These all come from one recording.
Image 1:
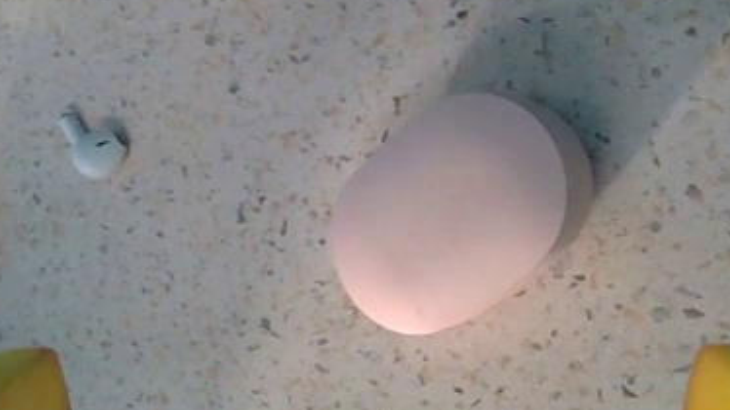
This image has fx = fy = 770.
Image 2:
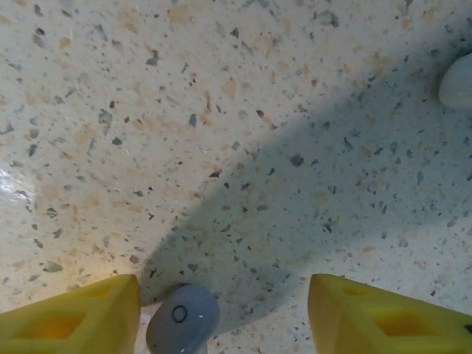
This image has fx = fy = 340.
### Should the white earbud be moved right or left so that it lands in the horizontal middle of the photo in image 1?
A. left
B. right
B

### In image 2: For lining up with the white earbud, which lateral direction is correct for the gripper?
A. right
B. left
A

